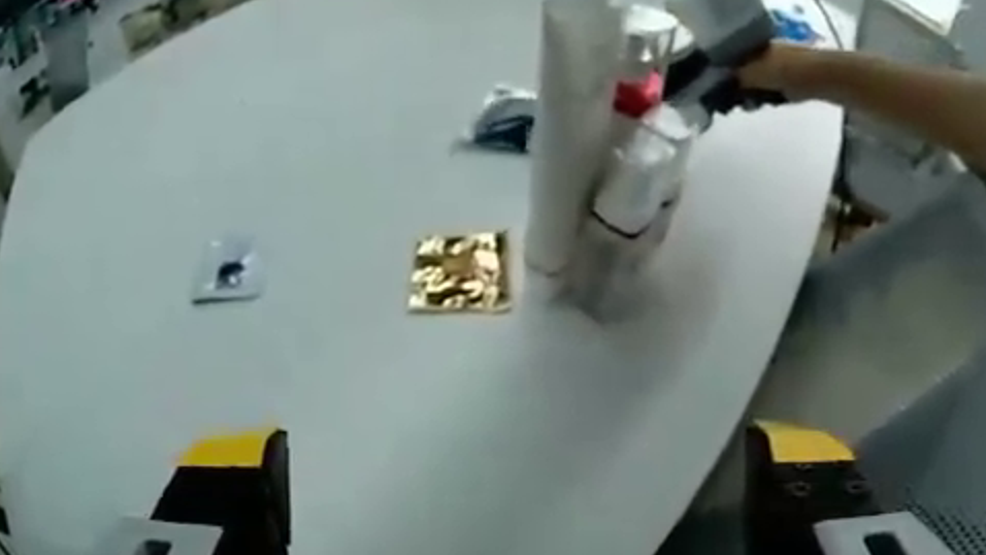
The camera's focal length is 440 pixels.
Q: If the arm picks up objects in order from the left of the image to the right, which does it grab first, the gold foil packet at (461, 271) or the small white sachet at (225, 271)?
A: the small white sachet
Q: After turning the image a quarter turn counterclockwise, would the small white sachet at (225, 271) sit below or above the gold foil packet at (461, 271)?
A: below
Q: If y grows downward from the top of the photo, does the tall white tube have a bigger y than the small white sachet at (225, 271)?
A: no
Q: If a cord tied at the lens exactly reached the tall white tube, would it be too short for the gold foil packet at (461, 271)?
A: yes
